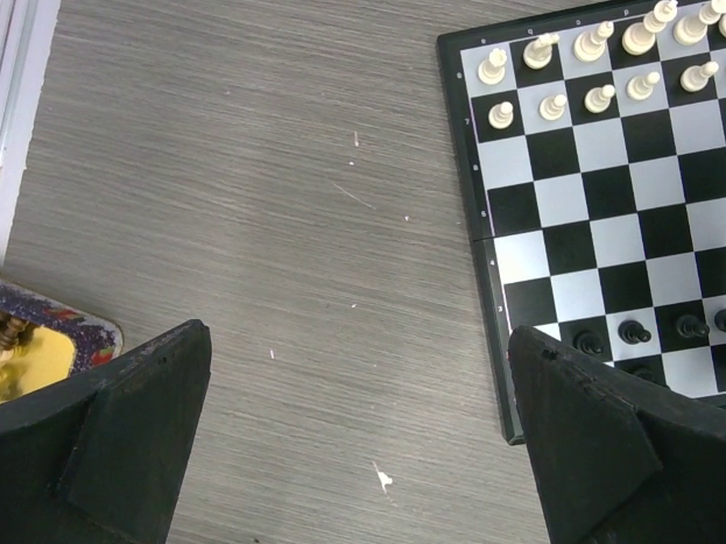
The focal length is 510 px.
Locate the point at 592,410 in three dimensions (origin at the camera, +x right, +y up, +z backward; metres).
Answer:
(0.043, -0.026, -0.094)

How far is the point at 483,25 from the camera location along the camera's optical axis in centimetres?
35.2

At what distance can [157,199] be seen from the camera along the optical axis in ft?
1.222

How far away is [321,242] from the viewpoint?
1.192ft

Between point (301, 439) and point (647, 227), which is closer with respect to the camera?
point (647, 227)

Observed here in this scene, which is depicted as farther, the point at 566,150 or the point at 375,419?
the point at 375,419

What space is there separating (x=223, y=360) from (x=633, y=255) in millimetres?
294

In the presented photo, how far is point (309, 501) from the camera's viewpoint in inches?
14.44

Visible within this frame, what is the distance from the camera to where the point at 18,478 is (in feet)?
0.221

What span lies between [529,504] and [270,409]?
7.76 inches

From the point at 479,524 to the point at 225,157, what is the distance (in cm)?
32.2

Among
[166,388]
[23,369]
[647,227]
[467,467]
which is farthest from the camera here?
[23,369]

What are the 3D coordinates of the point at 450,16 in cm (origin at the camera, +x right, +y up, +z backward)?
(6.2, 18.0, -35.3)

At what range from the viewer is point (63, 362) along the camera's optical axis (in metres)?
0.386

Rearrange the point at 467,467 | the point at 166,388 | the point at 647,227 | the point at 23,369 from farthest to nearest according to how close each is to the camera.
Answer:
the point at 23,369
the point at 467,467
the point at 647,227
the point at 166,388

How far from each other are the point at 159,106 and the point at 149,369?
318mm

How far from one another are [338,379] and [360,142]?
0.559ft

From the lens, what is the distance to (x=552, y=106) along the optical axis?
12.65 inches

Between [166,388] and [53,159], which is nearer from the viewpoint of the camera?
[166,388]

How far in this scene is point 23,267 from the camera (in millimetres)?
381

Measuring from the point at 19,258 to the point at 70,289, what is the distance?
47mm

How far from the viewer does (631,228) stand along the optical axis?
1.083ft

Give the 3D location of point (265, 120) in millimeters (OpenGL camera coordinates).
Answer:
(-71, 110, -365)
